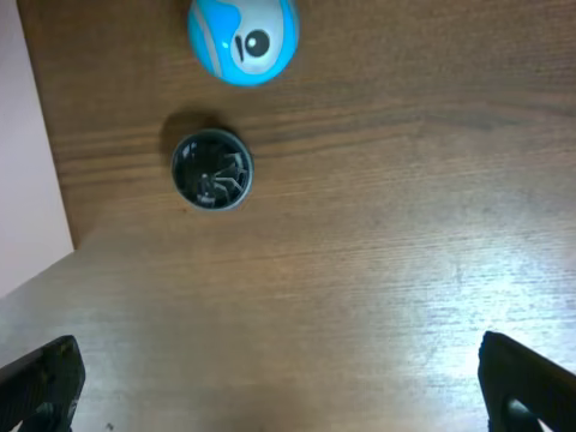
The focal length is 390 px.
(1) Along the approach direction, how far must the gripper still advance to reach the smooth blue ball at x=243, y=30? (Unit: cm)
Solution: about 13.6 cm
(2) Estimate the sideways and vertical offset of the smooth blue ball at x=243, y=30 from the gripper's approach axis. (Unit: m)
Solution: 0.014 m to the left, 0.074 m up
